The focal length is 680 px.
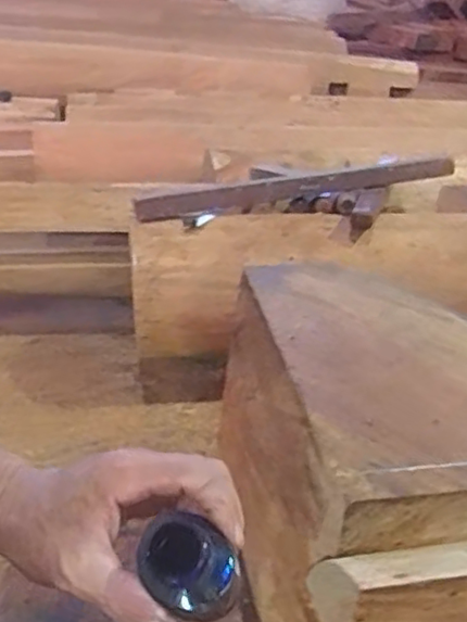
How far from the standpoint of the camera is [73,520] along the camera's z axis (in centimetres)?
35.9

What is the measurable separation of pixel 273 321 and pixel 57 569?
335 millimetres

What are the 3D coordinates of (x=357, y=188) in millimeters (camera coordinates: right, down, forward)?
(222, -213, 1174)

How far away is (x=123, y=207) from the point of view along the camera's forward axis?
4.090 feet

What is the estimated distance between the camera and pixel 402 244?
1.10 metres

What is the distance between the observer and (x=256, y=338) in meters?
0.67

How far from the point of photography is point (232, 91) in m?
2.21

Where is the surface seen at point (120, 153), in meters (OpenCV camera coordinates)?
(-0.259, -0.368, 1.636)

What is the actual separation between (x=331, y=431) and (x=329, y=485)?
0.05 metres

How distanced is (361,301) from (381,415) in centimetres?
19.9

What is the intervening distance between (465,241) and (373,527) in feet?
2.57

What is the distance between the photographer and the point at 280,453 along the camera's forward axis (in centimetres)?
56.8

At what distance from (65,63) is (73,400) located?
1.64 m

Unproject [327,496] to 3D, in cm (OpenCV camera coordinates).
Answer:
(6.6, 12.7, 45.2)

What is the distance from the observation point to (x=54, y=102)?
218.9cm

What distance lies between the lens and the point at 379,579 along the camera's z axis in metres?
0.38

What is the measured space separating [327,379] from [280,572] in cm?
17.0

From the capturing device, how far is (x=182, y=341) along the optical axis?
3.488 ft
